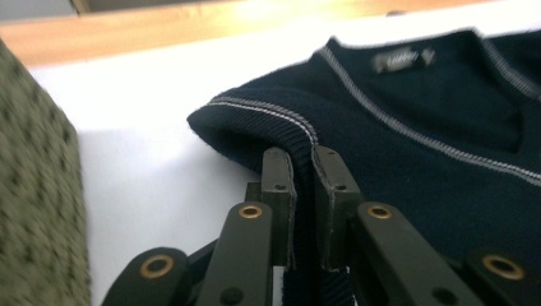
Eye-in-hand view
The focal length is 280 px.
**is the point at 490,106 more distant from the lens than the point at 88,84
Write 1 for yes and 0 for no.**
1

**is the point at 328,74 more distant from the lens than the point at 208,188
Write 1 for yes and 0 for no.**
1

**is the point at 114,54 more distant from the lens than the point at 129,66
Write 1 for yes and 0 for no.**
1

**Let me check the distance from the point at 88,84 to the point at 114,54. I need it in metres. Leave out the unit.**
0.064

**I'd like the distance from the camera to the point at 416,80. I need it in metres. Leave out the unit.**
0.240

